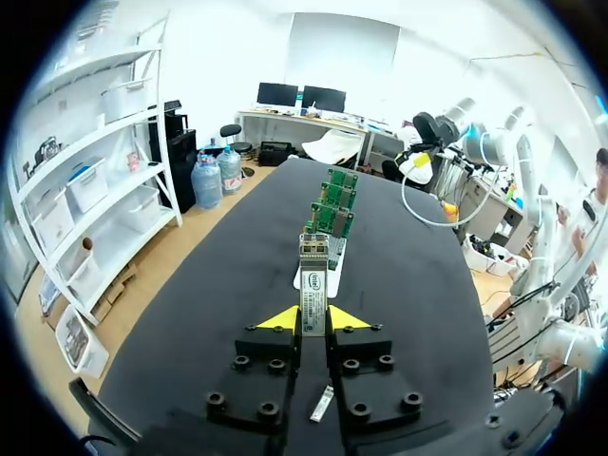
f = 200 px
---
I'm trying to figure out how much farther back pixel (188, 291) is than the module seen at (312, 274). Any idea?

by 181 millimeters

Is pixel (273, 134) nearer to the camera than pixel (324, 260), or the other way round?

Pixel (324, 260), by the look of it.

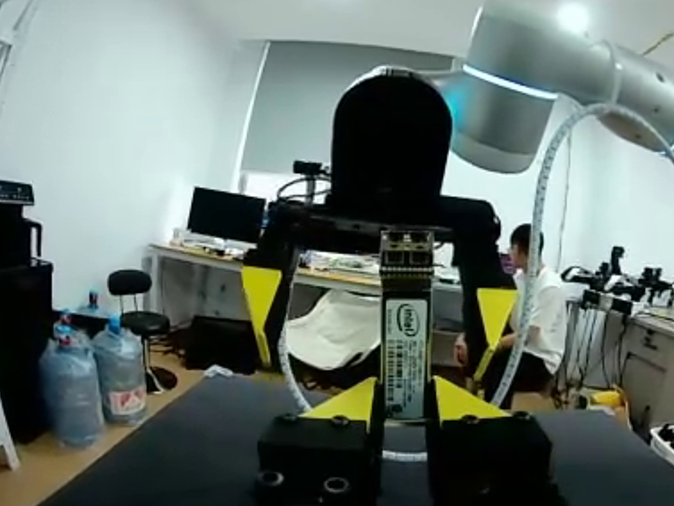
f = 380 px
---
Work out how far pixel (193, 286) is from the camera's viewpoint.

Roughly 3157 millimeters.

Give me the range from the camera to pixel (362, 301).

Roughly 2097 millimeters from the viewpoint.

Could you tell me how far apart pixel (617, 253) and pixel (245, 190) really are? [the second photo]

Around 2925 millimeters.

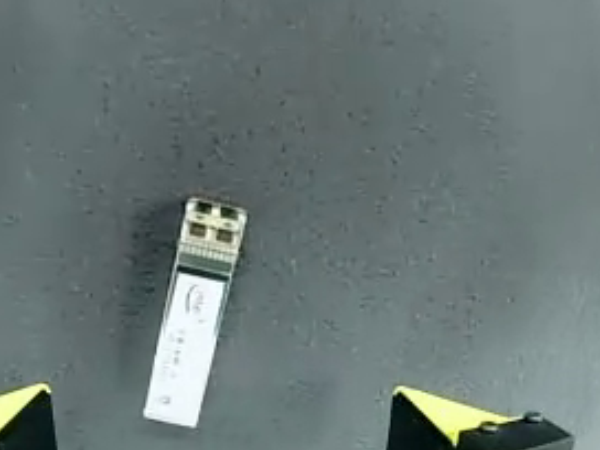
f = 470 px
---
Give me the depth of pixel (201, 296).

The depth is 103 millimeters.

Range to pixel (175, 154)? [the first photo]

It's roughly 1241 millimeters from the lens.

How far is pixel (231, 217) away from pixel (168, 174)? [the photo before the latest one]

approx 607 millimeters

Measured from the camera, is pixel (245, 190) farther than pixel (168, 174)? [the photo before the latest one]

yes

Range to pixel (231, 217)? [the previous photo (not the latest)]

It's 2882 millimeters away.

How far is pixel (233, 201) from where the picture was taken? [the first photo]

It's 1841 millimeters away.

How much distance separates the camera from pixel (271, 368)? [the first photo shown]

Its depth is about 62 millimeters.

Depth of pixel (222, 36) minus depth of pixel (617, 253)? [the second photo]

Around 992 millimeters deeper.

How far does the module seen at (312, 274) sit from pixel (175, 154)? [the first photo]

It comes to 1711 millimeters.

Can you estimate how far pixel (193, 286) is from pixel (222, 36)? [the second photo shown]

Close to 2174 millimeters.

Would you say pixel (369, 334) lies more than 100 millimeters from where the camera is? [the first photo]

no

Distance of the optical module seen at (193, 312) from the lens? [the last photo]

The optical module seen at (193, 312) sits about 103 millimeters away.

